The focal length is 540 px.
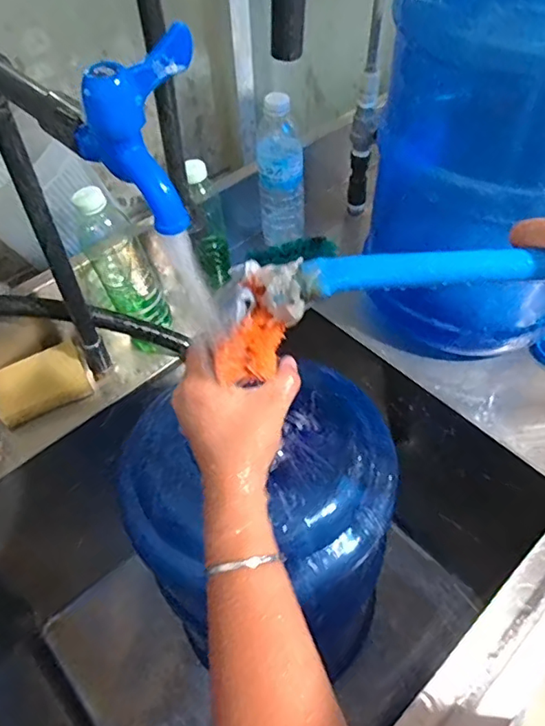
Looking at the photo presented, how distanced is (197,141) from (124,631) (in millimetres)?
756

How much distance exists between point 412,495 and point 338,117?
0.631m

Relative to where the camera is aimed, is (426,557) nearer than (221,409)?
No

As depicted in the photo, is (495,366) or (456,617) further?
(456,617)

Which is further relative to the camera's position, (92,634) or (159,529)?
(92,634)

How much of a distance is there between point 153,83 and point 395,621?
795mm

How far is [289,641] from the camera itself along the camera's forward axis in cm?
32.6

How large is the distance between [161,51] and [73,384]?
42.8 cm

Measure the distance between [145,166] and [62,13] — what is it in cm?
45.8

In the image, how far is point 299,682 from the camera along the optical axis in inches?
12.28

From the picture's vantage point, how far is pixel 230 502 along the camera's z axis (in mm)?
363

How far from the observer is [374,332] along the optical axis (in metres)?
0.672

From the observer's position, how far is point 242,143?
832 millimetres

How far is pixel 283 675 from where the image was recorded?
310 millimetres

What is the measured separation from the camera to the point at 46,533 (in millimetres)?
825

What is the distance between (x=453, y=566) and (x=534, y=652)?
0.375 metres

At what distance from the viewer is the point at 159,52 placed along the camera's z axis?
28.2 centimetres

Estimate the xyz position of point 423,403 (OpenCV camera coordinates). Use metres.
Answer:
(0.179, 0.049, 0.641)

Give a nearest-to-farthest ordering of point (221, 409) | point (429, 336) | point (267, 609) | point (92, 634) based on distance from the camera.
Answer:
point (267, 609)
point (221, 409)
point (429, 336)
point (92, 634)

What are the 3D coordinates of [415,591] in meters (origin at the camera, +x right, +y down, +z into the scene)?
(0.220, 0.352, 0.832)

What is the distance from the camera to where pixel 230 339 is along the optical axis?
1.160 feet

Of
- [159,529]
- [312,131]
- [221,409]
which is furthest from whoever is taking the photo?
[312,131]

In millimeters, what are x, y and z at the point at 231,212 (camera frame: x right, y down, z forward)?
(-60, -220, 788)
